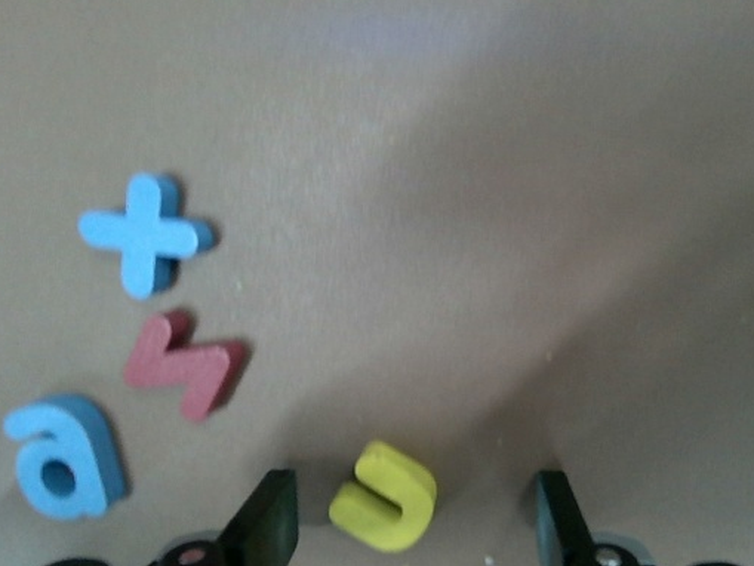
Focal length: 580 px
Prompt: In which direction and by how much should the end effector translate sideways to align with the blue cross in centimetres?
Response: left 6.4 centimeters

